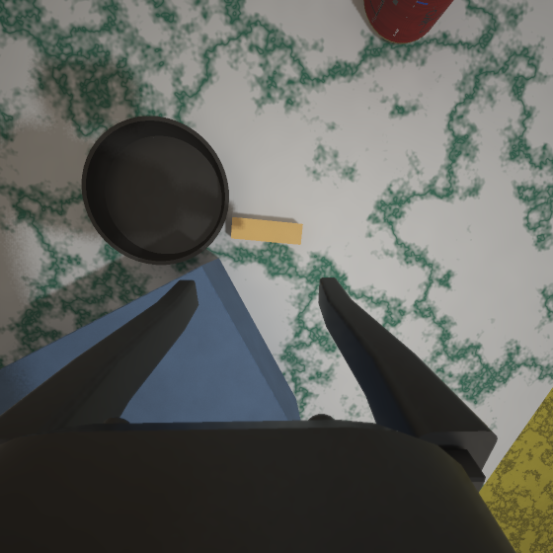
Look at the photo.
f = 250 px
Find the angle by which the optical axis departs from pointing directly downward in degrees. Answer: 9
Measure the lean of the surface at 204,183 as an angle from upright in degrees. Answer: 90
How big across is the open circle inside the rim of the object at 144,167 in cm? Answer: 12
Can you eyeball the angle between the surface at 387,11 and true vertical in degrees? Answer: 0
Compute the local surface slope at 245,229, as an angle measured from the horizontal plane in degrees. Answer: 0
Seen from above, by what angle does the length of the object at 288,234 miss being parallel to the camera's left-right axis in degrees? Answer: 5
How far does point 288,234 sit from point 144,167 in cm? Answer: 15
